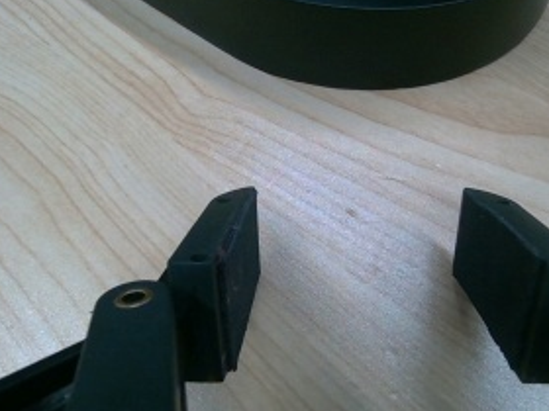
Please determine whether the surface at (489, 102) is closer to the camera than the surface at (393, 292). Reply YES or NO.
NO.
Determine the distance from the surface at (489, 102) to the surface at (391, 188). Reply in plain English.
Just about 4.7 centimetres.
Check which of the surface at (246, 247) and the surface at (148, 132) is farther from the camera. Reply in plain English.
I'd go with the surface at (148, 132).
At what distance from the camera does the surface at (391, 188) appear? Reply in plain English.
I'd say 11.8 centimetres.
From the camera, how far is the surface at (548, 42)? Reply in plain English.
I'd estimate 14.1 centimetres.
